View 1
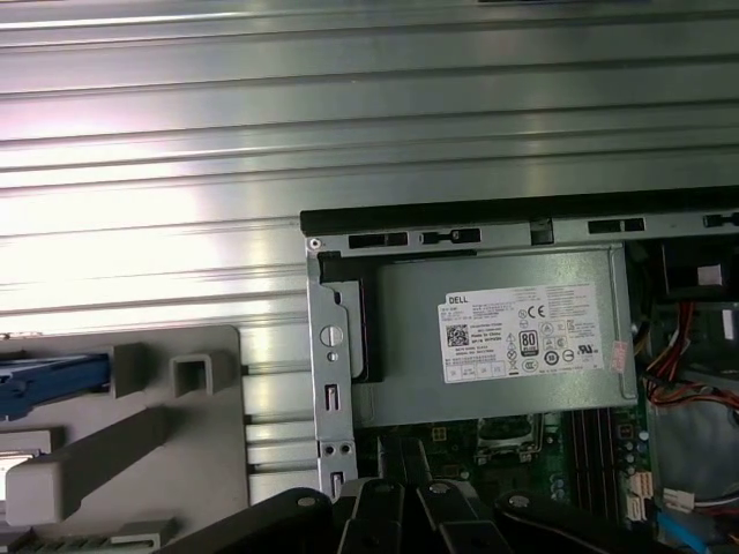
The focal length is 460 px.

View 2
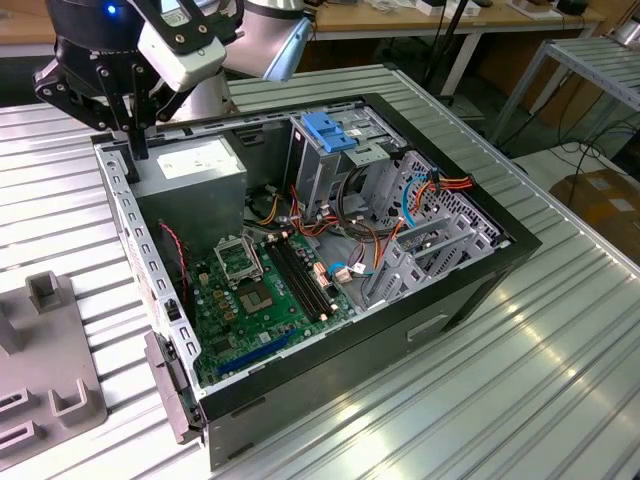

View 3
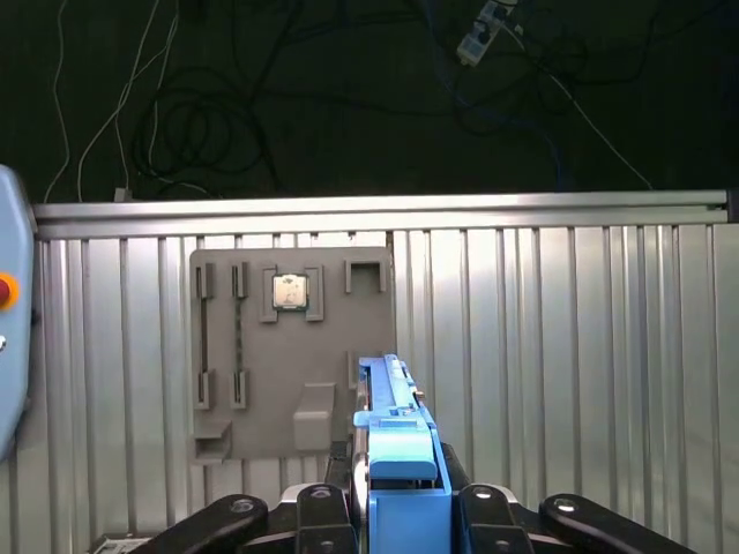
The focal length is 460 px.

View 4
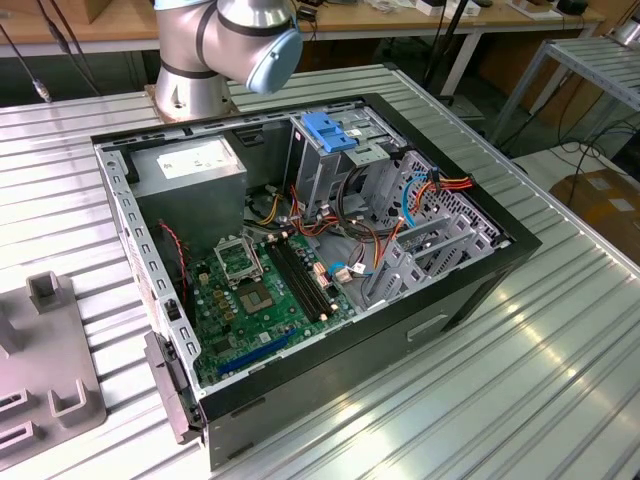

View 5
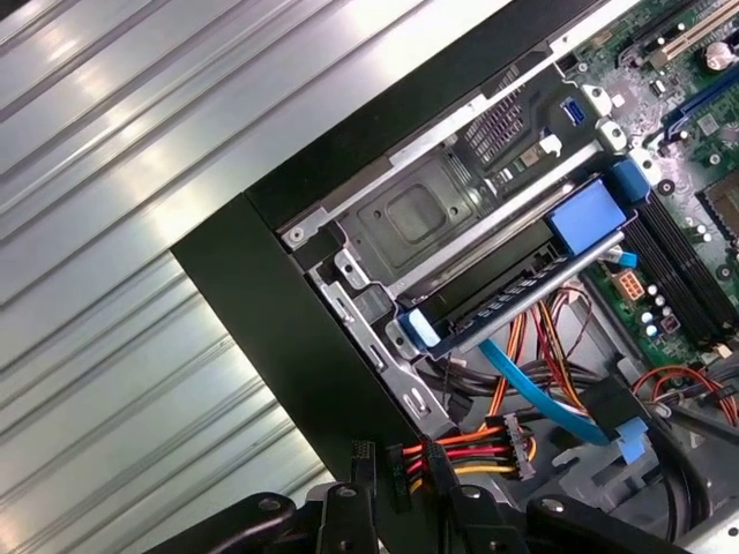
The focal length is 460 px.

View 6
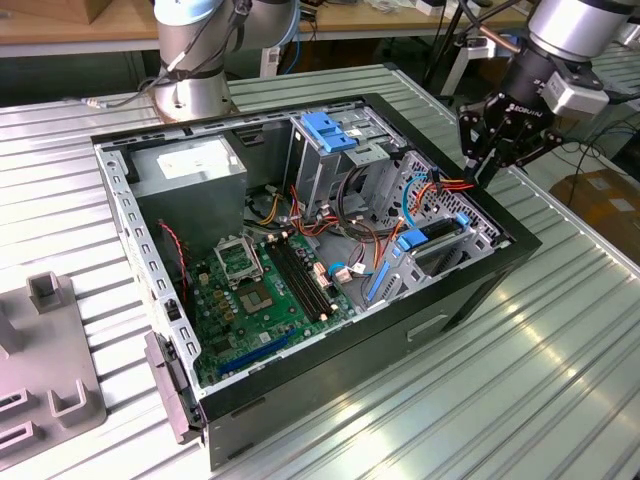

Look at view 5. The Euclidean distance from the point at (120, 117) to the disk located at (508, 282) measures 0.315m.
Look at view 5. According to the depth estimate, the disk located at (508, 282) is 0.191m from the camera.
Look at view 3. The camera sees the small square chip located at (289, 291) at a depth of 0.458m.
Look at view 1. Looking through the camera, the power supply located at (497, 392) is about 0.216m away.
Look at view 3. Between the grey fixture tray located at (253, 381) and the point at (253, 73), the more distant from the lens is the point at (253, 73).
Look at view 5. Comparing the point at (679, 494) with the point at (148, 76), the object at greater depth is the point at (148, 76).
